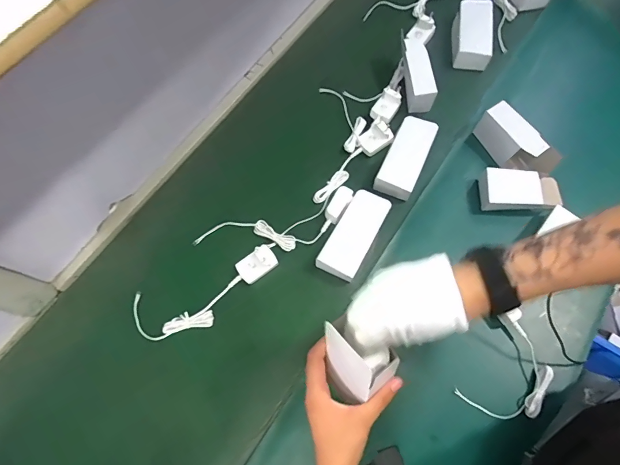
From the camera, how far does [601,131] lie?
3.466ft

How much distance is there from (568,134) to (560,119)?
0.066 meters

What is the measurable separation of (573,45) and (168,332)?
1.067 metres

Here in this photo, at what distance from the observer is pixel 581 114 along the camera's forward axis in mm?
1019

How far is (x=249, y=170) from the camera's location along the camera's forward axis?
0.829m

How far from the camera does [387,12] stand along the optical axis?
83.6 cm

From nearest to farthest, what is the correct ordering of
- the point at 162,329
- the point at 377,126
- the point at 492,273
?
the point at 492,273 → the point at 162,329 → the point at 377,126

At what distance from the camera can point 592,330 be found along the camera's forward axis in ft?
1.855

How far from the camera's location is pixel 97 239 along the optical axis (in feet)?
2.294

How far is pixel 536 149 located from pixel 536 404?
40.2 centimetres

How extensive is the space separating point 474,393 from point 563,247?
13.85 inches

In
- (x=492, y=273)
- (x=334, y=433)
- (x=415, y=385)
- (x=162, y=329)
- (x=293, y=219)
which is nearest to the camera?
(x=492, y=273)

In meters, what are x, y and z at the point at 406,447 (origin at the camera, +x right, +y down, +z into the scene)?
(0.137, 0.303, 0.541)

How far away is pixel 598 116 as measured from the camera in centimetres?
101.2

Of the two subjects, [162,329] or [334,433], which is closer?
[334,433]

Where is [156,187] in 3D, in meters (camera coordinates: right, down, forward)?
(-0.282, -0.084, 0.749)

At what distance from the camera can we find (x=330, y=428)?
1.248 ft

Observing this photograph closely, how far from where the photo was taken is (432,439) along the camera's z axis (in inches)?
21.40

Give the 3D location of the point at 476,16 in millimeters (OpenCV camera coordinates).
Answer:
(340, -442, 774)

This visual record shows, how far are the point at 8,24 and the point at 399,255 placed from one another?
0.562 metres

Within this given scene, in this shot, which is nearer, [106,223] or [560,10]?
[106,223]

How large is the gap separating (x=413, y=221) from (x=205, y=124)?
45.2 cm

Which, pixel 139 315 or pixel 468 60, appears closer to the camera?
pixel 139 315
